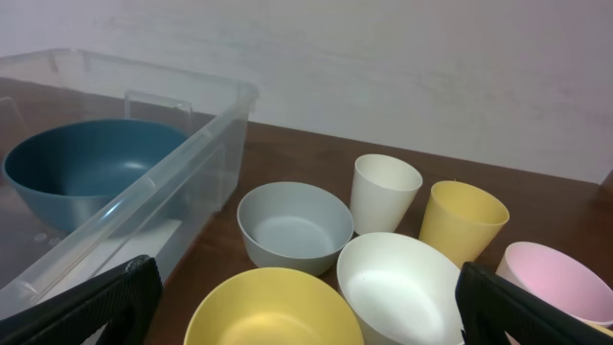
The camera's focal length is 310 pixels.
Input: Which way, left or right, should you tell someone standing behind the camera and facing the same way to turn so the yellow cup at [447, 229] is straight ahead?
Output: right
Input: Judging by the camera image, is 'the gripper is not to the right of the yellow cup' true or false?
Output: true
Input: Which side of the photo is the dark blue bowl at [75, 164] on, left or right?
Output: left
